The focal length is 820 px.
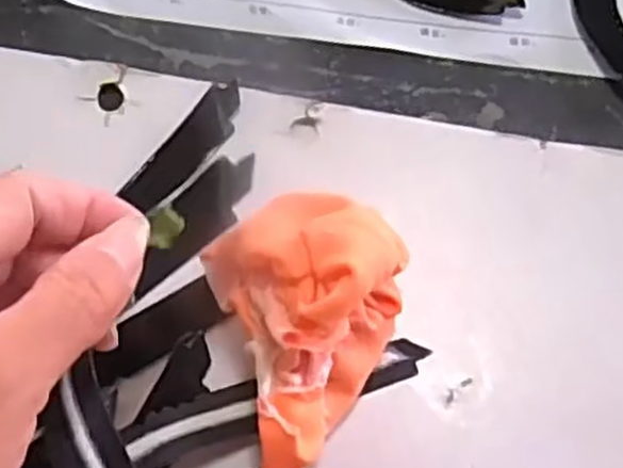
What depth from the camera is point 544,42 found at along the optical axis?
0.334 metres

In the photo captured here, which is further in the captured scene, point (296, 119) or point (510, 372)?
point (296, 119)

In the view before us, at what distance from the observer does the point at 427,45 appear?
336 millimetres

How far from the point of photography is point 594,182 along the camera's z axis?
308 mm

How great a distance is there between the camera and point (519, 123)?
32.4 cm

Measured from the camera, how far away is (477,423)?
282mm

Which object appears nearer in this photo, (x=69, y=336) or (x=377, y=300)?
(x=69, y=336)

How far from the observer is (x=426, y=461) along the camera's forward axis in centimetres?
27.7

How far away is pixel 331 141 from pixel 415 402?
0.339 ft

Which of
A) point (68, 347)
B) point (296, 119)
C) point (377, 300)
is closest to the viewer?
point (68, 347)

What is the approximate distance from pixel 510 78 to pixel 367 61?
0.058 meters

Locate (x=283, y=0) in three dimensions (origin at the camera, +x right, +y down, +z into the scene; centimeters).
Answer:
(-1.2, -10.0, 34.6)

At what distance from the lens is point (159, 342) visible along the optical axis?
299mm

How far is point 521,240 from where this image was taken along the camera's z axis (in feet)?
0.994

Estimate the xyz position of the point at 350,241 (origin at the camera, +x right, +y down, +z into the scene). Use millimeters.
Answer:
(11, 2, 235)

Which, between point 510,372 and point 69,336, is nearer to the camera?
point 69,336

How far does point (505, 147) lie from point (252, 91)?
0.101m

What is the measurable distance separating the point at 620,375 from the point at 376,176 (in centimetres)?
11.0

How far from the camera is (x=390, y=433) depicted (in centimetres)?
28.0

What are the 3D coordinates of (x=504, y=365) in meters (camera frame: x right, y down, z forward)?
(0.066, 0.044, 0.287)

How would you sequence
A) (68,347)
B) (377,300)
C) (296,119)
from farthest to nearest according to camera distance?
(296,119)
(377,300)
(68,347)

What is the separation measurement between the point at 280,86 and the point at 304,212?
9.7cm

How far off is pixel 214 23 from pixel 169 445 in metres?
0.175
